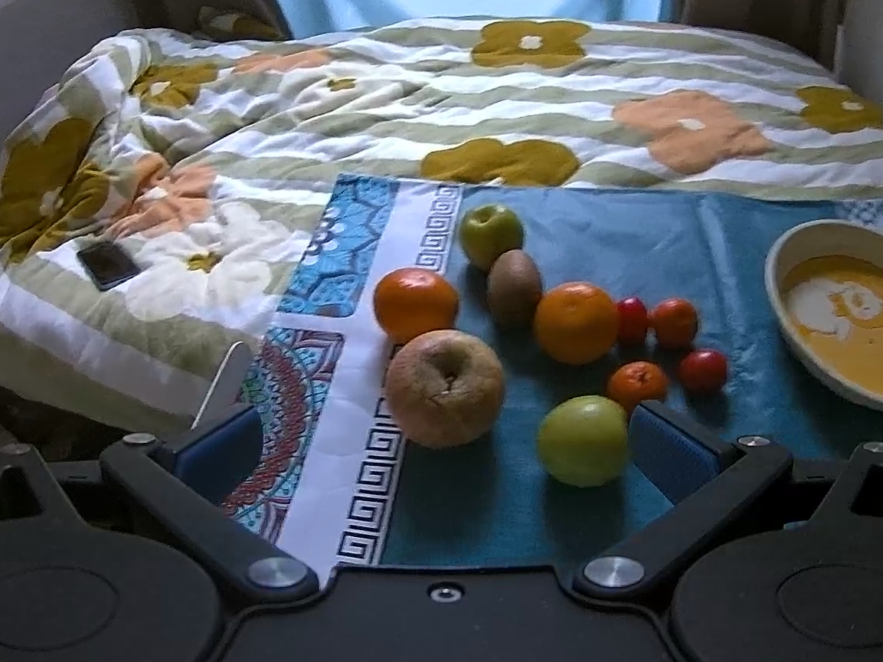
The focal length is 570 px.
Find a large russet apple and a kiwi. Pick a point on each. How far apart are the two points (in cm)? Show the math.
Large russet apple: at (445, 378), depth ≈ 33.3 cm
Kiwi: at (513, 288), depth ≈ 40.5 cm
Offset in the image plane ≈ 7.1 cm
Depth offset = 40.5 - 33.3 = 7.2 cm
Distance = sqrt(offset in the image plane^2 + depth offset^2) = sqrt(7.1^2 + 7.2^2) = 10.1 cm
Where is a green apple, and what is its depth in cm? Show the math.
Pixel: (492, 229)
Opposite edges: (464, 250), (514, 214)
Apparent span = sqrt((514 - 464)^2 + (250 - 214)^2) = 62 px
Physical span ≈ 4.9 cm
Depth = focal length * physical span / apparent span = 570 * 4.9 / 62 = 45.0 cm
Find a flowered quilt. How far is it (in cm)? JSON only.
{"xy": [197, 153], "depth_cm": 107.5}
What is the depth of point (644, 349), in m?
0.399
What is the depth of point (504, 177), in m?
0.908
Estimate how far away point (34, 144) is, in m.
0.851
